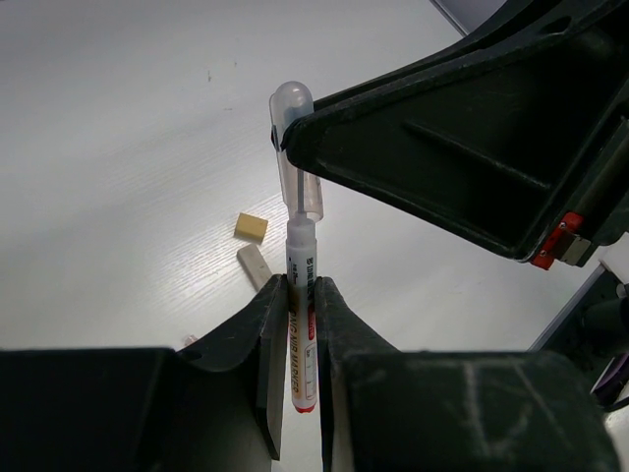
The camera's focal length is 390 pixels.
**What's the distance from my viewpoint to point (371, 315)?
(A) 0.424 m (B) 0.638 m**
A

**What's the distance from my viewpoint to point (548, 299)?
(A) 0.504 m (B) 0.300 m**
A

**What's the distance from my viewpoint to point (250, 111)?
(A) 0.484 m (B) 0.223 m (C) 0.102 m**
A

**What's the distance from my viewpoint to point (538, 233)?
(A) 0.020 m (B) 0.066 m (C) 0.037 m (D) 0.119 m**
D

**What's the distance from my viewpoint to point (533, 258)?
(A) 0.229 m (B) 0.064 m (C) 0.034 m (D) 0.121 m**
D

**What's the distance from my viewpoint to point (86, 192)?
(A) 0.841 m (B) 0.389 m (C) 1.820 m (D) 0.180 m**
B

